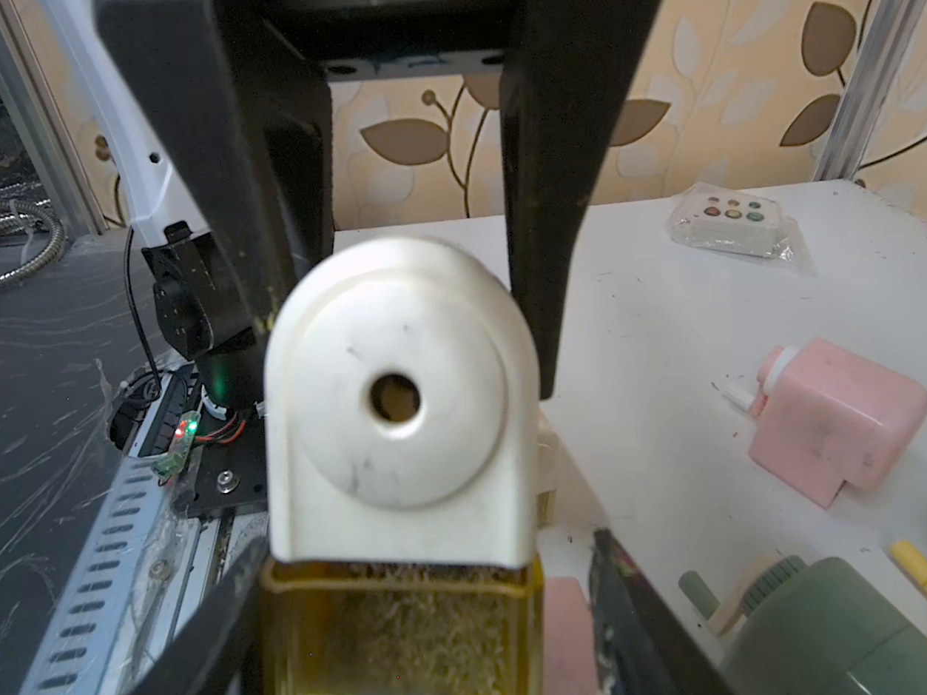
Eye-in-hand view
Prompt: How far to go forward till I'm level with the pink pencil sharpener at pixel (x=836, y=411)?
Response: About 6.5 inches.

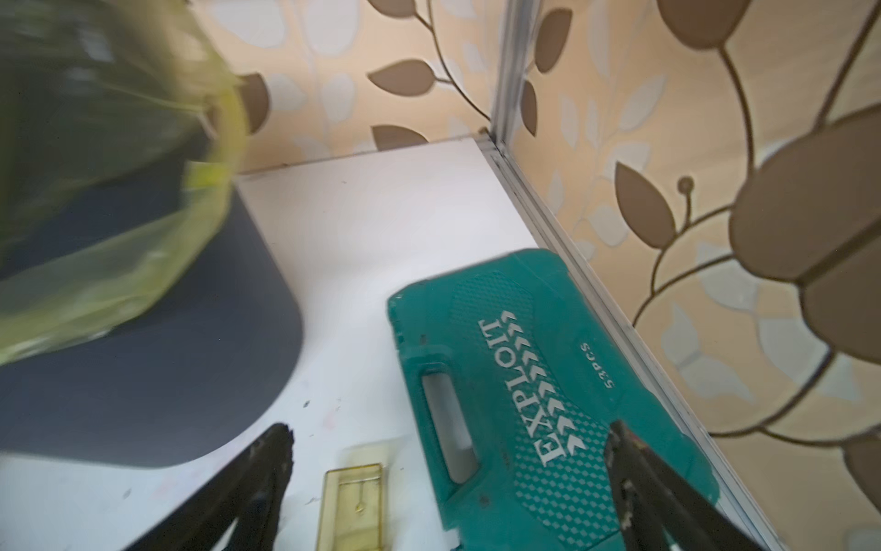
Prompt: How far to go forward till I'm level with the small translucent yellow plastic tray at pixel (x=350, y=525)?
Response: About 2.8 inches.

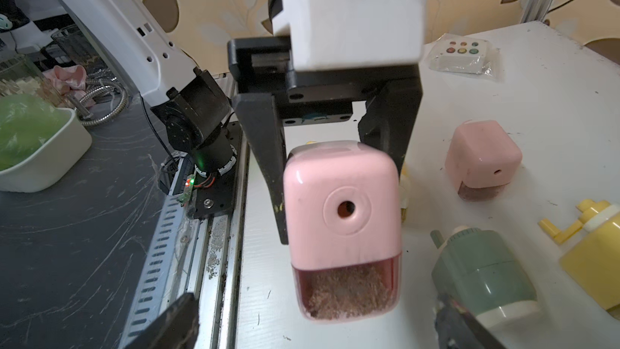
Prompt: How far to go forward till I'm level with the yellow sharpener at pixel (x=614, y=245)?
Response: About 4.3 inches.

